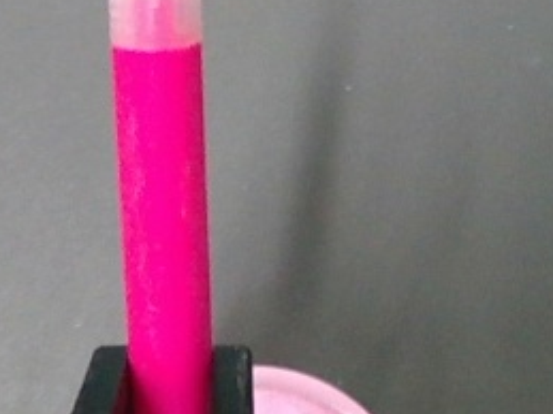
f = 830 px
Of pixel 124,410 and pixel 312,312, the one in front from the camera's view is pixel 124,410.
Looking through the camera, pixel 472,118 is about 35.4 cm away.
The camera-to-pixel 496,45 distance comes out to 36.1 cm.
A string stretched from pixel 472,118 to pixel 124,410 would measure 24.3 cm.
